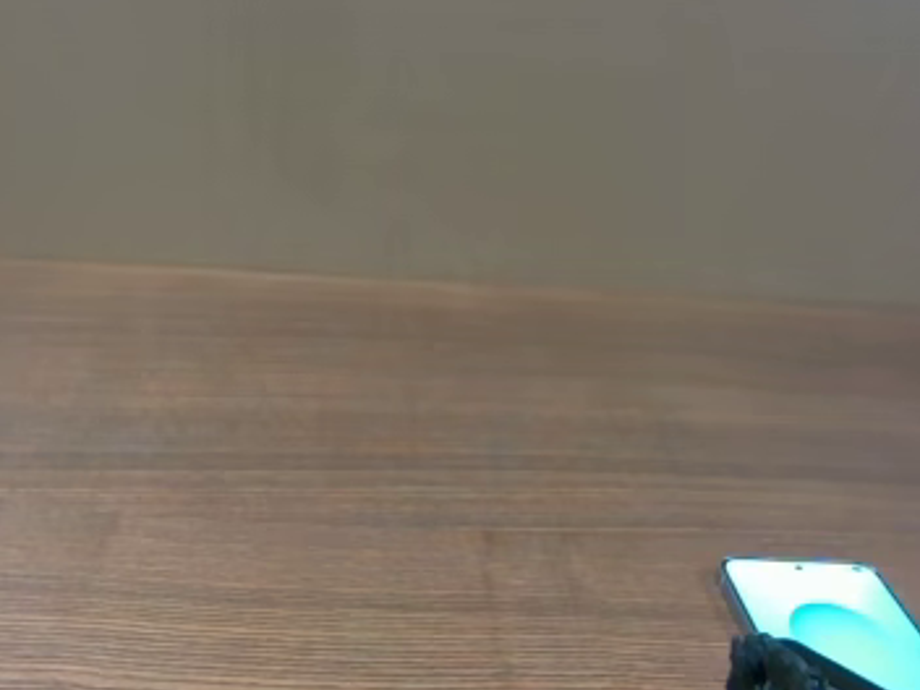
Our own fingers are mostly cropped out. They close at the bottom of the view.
The phone seen at <824, 605>: still ahead of the fingertips after they advance 10 centimetres in the direction they face? Answer yes or no.
yes

Left or right: which way must the jaws travel to line up with the phone seen at <824, 605>?
right

